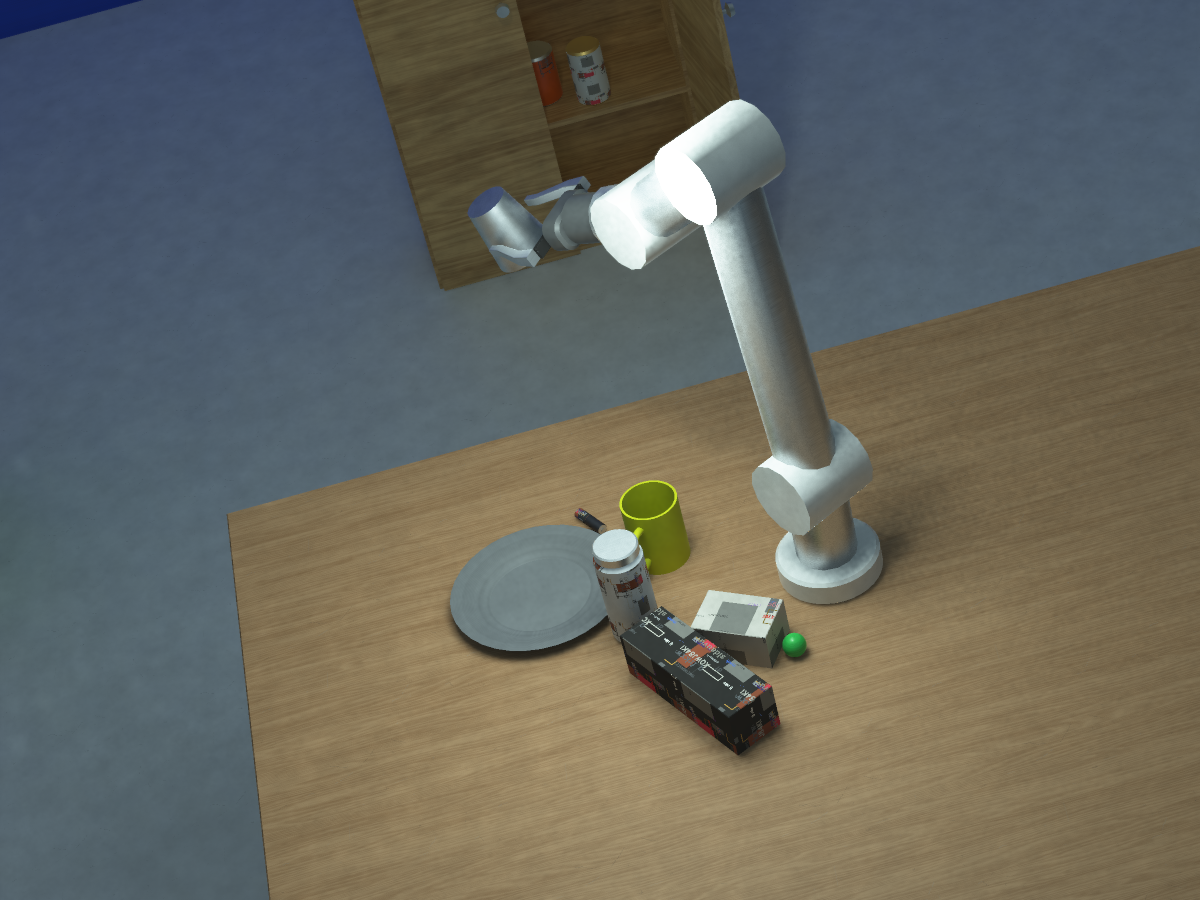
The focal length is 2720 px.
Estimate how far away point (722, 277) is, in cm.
307.0
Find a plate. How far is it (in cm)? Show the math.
Pixel: (530, 589)
Edges: (451, 594), (598, 583)
Apparent size = sqrt((598 - 451)^2 + (594 - 583)^2) = 147 px
Real size ≈ 18.6 cm
Distance = focal length * real size / apparent size = 2720 * 18.6 / 147 = 344.2 cm
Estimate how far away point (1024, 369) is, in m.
3.564
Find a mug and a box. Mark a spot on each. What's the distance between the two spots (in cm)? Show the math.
Mug: pixel (656, 525), depth ≈ 335.5 cm
Box: pixel (700, 680), depth ≈ 316.1 cm
Offset across the image ≈ 18.1 cm
Depth offset = 335.5 - 316.1 = 19.4 cm
Straight-line distance = sqrt(offset across the image^2 + depth offset^2) = sqrt(18.1^2 + 19.4^2) = 26.5 cm
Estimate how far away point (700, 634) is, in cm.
321.9
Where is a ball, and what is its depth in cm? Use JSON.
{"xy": [794, 644], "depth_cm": 323.1}
